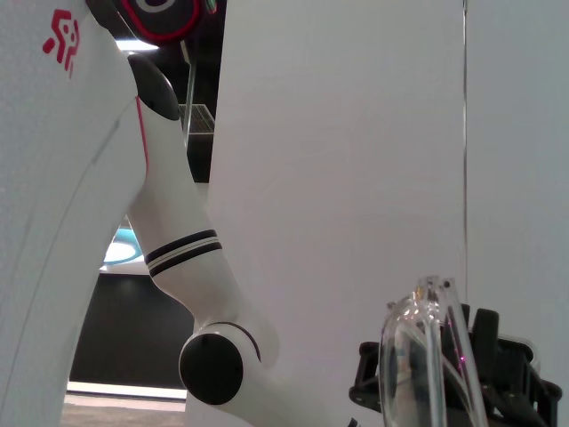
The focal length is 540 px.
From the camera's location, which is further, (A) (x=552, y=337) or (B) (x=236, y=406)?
(A) (x=552, y=337)

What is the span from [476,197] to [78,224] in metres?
0.63

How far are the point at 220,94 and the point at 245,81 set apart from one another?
0.05 m

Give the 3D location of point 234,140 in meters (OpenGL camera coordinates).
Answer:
(-0.091, 0.122, -0.875)

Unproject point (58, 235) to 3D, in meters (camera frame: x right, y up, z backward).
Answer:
(-0.126, -0.011, -0.295)

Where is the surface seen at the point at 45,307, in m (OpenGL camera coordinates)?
(-0.130, -0.049, -0.289)

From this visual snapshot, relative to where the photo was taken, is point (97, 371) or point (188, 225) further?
point (97, 371)

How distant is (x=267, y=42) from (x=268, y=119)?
13.7cm

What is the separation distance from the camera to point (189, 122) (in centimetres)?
471.8

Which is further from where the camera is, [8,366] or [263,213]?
[263,213]

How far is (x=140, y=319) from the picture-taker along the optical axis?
4.93m

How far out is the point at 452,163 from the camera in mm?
824

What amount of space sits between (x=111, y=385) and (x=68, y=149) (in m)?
5.08

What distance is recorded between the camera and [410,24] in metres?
0.88

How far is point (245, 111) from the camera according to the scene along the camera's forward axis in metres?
0.88

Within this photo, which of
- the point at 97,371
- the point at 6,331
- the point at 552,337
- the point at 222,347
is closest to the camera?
the point at 6,331

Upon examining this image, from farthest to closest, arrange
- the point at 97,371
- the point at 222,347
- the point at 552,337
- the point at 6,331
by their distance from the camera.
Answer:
the point at 97,371
the point at 552,337
the point at 222,347
the point at 6,331

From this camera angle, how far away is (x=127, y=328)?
193.97 inches

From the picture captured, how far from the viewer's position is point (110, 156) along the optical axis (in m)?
0.36

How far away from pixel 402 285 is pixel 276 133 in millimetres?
309

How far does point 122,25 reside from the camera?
1.045 feet

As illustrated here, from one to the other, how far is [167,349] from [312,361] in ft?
14.28

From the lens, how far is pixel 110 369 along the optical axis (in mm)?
4882
